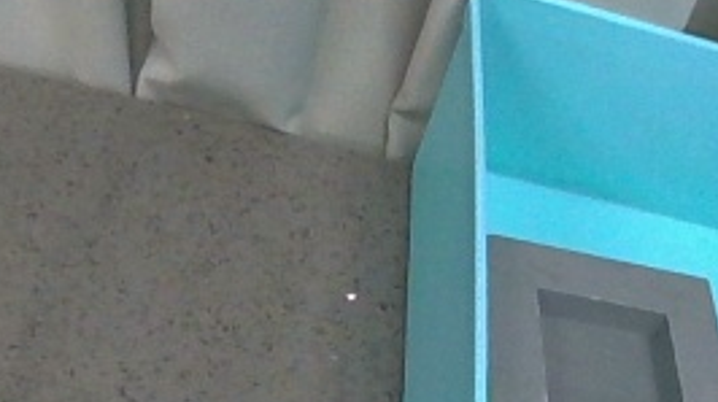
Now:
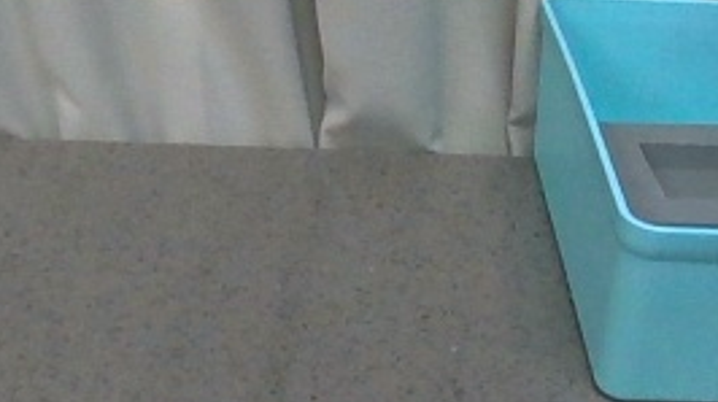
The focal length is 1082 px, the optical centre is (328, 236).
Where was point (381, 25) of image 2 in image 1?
out of view
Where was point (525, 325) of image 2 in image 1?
out of view
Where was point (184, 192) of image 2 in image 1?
out of view
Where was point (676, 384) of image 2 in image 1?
out of view
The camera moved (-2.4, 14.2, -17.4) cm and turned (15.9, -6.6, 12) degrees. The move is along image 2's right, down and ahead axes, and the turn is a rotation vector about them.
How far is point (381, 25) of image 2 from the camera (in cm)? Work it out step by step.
In image 1: out of view, so can't triangulate
Depth ≈ 61.3 cm
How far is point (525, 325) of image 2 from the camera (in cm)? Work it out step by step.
In image 1: out of view, so can't triangulate
Depth ≈ 53.7 cm
